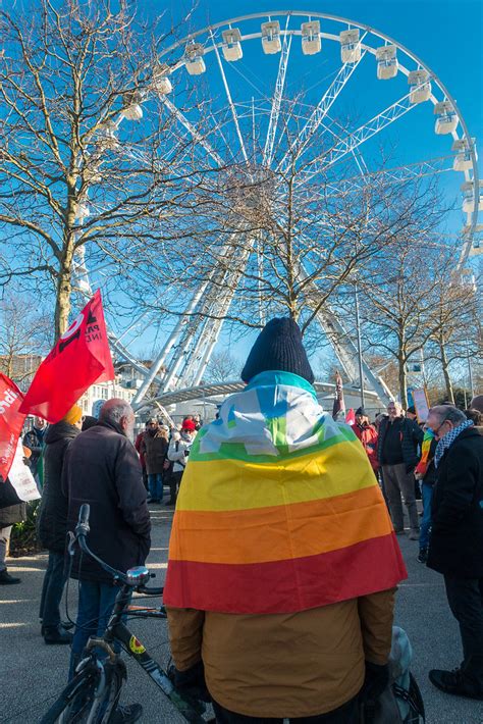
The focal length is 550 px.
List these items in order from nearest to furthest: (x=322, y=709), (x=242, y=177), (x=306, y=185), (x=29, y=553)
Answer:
(x=322, y=709) → (x=29, y=553) → (x=242, y=177) → (x=306, y=185)

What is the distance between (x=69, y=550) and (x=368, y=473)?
1.48 m

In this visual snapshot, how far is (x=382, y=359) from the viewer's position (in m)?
27.5

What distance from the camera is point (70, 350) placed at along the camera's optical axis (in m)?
4.59

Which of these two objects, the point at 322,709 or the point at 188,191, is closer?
the point at 322,709

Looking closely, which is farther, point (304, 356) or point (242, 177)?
point (242, 177)

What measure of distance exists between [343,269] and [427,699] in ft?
35.4

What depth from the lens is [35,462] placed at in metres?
12.4

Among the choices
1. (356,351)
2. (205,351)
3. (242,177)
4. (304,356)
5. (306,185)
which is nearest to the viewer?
(304,356)

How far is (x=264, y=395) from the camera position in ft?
5.87

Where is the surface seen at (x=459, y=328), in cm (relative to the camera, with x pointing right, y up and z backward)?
(831, 126, -2114)

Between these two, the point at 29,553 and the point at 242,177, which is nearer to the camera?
the point at 29,553

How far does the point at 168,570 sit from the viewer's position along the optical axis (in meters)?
1.83

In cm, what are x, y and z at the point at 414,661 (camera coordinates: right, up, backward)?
(120, -208, -385)

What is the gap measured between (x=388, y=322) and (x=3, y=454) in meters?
16.3

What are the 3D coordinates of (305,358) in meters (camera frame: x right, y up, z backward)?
(0.23, 0.01, -2.01)

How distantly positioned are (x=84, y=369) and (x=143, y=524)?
158 centimetres

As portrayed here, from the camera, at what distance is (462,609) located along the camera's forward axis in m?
3.39

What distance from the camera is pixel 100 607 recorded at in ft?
11.0

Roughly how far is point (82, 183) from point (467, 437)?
623 centimetres

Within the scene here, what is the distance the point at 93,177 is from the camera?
7.64 metres

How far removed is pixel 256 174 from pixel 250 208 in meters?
0.97

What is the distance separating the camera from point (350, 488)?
174 centimetres
